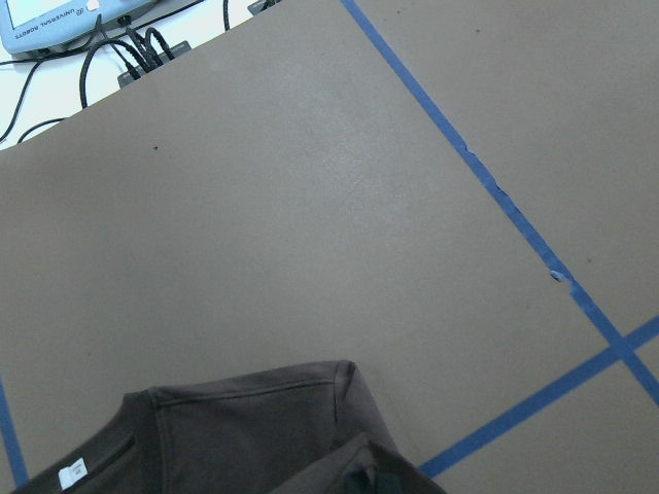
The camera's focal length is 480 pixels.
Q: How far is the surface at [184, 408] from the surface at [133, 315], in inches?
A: Approximately 3 in
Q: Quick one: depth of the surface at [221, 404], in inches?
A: Approximately 13 in
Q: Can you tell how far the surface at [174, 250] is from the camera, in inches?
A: Approximately 15 in
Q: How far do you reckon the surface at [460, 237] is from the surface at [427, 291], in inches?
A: Approximately 2 in
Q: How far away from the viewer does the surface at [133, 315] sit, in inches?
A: Approximately 14 in
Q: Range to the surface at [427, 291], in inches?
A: Approximately 13 in
